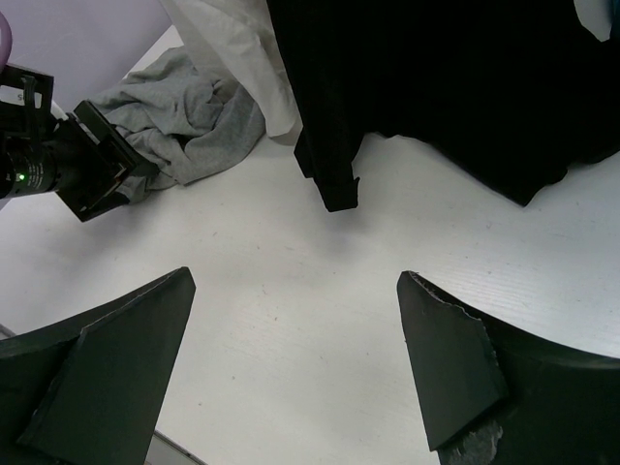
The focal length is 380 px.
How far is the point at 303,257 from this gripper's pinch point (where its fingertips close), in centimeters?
25.1

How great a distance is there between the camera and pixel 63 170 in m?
0.392

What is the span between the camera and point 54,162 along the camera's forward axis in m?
0.380

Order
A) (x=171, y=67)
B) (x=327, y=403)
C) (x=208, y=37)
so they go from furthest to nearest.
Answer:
(x=171, y=67) > (x=208, y=37) > (x=327, y=403)

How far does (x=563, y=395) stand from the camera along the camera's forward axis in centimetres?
5.4

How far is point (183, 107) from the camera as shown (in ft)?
1.660

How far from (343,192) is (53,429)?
0.269m

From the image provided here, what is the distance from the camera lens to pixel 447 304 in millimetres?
106

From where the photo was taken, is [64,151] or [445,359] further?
[64,151]

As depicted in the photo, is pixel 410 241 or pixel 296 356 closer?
pixel 296 356

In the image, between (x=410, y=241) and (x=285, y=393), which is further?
(x=410, y=241)

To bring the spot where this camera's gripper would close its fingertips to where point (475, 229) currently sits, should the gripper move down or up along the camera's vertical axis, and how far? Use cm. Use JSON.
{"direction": "up", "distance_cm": 2.5}

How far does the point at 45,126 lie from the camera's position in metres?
0.347

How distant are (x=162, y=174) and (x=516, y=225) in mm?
445

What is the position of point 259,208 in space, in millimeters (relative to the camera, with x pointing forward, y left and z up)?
(458, 62, 36)

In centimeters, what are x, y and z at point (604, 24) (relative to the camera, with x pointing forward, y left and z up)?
(44.2, -34.5, 25.1)

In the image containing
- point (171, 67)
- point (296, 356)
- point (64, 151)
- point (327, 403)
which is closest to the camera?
point (327, 403)

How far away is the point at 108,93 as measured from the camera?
1.910ft

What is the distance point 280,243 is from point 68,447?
1.135 ft

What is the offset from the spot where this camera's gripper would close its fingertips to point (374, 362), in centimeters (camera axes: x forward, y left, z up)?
(16.9, -6.0, -8.8)

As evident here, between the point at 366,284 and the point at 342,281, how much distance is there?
2.4cm

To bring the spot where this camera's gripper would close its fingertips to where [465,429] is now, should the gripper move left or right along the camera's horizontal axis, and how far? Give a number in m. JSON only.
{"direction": "right", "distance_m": 0.042}

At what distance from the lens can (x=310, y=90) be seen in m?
0.269

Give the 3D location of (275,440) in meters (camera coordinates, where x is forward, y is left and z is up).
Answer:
(0.309, 0.028, -0.165)

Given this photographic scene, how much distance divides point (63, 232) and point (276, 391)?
1.403 feet

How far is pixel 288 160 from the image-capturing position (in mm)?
488

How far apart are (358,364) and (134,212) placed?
1.254 feet
